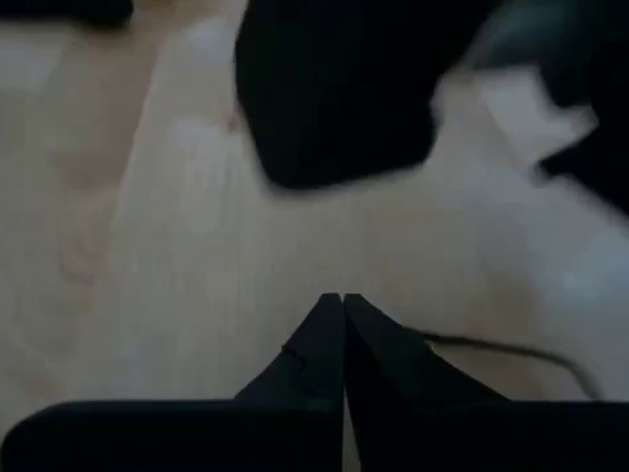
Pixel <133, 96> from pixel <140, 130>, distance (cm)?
2.5cm
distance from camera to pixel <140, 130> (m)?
0.171m
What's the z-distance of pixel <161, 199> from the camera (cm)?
14.8cm
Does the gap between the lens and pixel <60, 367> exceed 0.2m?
No
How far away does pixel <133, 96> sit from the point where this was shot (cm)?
18.5cm
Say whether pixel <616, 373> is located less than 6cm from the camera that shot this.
No
